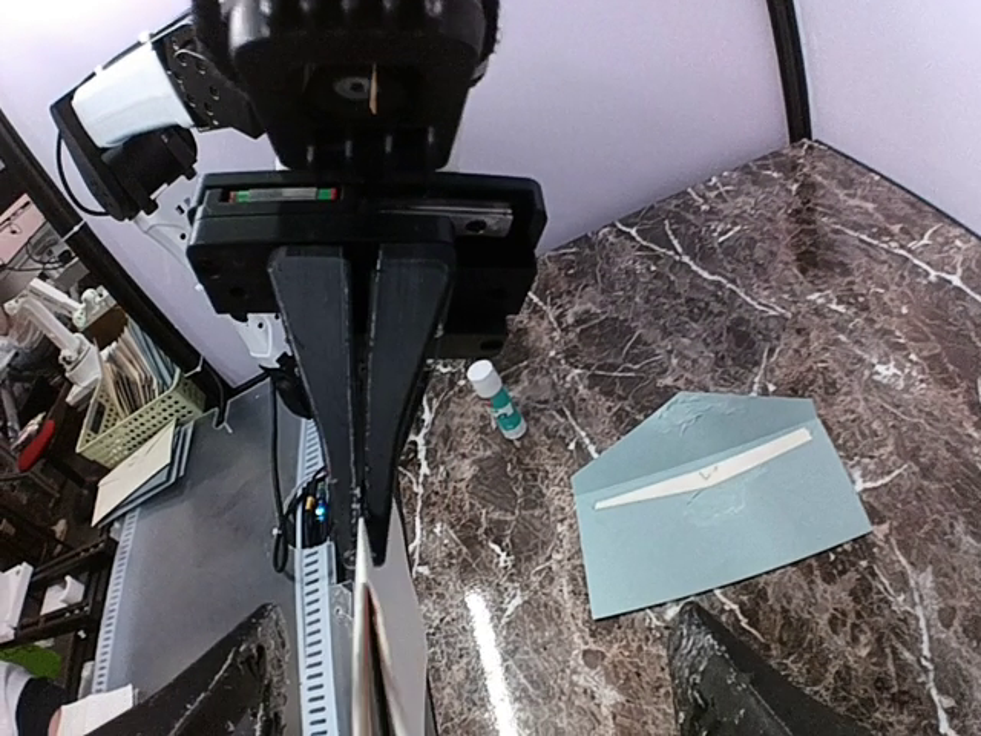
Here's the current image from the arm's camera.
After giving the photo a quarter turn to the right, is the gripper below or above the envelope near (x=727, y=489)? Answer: above
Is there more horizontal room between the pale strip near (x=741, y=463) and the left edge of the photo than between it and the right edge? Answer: yes
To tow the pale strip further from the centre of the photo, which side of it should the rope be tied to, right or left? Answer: right
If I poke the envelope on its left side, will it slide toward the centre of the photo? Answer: no
